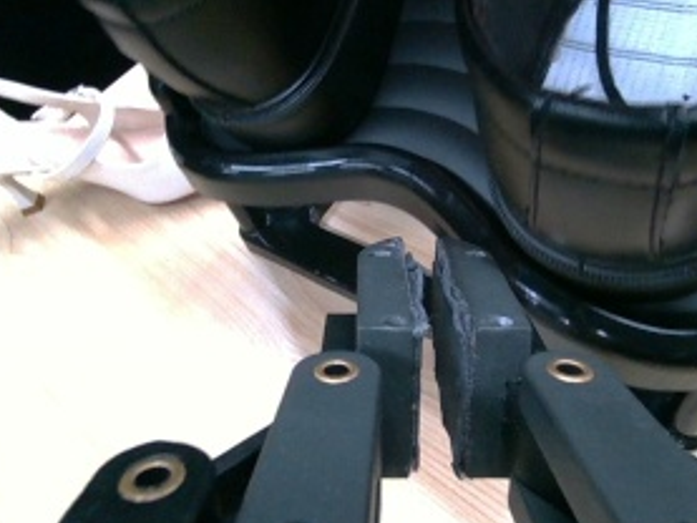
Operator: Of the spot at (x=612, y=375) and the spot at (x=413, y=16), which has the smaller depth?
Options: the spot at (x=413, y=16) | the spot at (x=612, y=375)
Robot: the spot at (x=612, y=375)
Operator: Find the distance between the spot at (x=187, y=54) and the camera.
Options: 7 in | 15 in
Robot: 7 in
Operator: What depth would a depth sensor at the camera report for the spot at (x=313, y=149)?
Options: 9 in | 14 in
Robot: 9 in
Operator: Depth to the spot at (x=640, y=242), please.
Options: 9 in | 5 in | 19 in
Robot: 5 in
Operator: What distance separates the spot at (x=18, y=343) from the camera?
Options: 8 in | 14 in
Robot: 14 in
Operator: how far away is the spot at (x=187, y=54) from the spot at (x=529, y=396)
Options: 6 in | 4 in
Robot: 6 in
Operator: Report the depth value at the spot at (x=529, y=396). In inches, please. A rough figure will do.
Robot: 3 in
